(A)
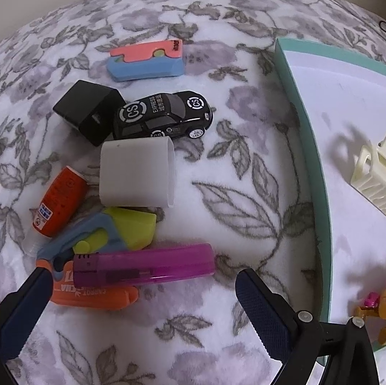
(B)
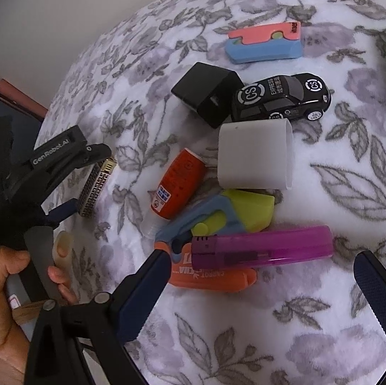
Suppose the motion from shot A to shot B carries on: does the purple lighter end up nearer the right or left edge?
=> right
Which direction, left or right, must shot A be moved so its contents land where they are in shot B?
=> right
